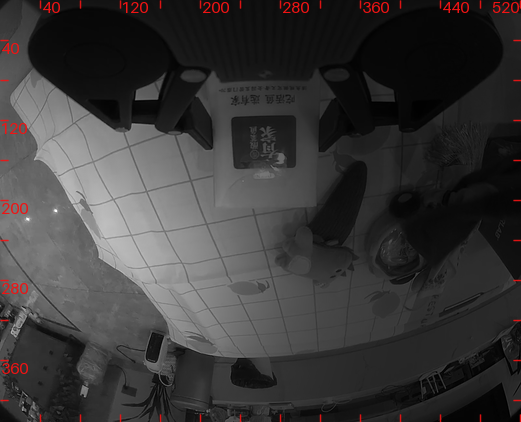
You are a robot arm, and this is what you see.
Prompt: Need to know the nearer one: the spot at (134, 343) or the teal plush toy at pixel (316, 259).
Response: the teal plush toy at pixel (316, 259)

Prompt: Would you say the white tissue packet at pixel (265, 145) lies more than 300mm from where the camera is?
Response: nope

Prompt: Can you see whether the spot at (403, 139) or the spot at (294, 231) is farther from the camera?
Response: the spot at (294, 231)

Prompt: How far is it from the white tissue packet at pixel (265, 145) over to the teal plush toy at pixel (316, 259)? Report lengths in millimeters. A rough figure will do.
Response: 138mm

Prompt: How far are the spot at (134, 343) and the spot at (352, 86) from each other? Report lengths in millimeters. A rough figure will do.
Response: 1943mm

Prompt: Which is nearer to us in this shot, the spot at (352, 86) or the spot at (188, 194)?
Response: the spot at (352, 86)

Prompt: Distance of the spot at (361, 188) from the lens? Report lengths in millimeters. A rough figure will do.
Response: 200mm

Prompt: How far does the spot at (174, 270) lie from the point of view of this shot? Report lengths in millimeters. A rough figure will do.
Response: 273mm

